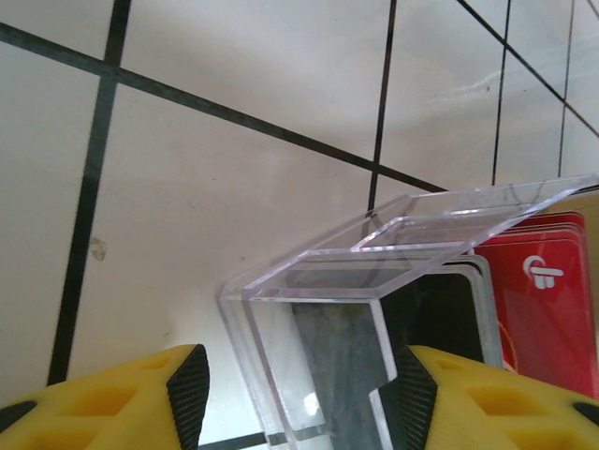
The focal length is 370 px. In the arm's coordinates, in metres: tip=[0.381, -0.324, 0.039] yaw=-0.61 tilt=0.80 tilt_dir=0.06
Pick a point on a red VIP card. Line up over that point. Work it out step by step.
Red VIP card: pixel (541, 290)
Spot straight below the gripper: (247, 337)
Gap right in the picture ~ 0.061 m
Gap up in the picture ~ 0.017 m
Picture right, in the arm's axes = (cos(yaw), sin(yaw)) = (cos(-0.61), sin(-0.61)) = (0.820, -0.573)
Picture up, in the arm's axes = (-sin(yaw), cos(yaw)) = (0.573, 0.820)
Move = gap right * picture right + gap up * picture up = 0.061 * (0.820, -0.573) + 0.017 * (0.573, 0.820) = (0.060, -0.021) m
New position = tip + move = (0.381, -0.324) + (0.060, -0.021) = (0.441, -0.345) m
Length of the move = sqrt(0.060**2 + (-0.021)**2) = 0.064 m
Lined up to begin with (within 0.02 m)? 0.064 >= 0.02, so no
